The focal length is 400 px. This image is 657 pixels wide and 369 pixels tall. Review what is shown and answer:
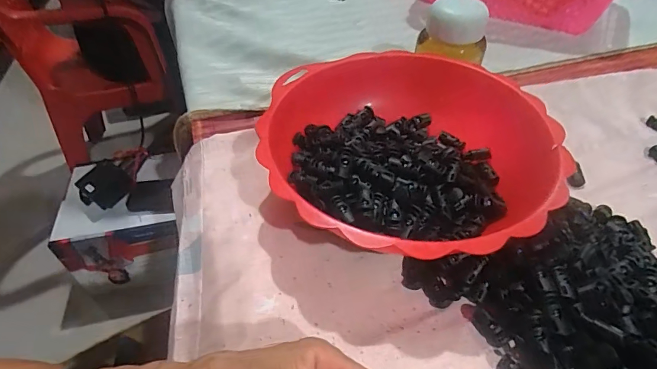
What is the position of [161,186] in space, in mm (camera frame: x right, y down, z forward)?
(-332, 4, 788)

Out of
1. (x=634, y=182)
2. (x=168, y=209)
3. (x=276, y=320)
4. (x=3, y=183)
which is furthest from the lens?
(x=3, y=183)

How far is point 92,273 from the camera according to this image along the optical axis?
2.624 feet

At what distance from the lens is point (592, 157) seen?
1.311 feet

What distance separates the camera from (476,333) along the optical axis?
0.922 ft

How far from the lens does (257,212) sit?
0.36m

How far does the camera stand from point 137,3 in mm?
729

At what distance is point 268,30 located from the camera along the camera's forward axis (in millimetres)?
590

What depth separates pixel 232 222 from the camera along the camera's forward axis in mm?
350

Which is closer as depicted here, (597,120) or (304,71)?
(304,71)

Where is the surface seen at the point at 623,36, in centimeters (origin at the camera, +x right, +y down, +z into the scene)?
(44.3, -22.2, 59.5)

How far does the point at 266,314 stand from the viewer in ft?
0.96

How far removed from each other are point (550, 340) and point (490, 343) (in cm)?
3.8

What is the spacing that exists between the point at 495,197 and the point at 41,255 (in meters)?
0.97

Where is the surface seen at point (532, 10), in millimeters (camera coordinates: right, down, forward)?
(299, -254, 581)

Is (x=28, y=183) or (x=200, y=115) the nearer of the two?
(x=200, y=115)

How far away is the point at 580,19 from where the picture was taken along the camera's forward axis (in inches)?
22.37

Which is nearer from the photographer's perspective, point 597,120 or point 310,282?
point 310,282

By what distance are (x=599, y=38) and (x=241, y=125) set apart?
534mm

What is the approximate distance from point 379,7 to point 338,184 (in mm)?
438

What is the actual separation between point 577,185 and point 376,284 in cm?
22.7

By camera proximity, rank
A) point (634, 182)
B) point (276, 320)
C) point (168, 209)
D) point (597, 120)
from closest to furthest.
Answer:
point (276, 320) → point (634, 182) → point (597, 120) → point (168, 209)

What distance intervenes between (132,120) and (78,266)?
1.964 feet
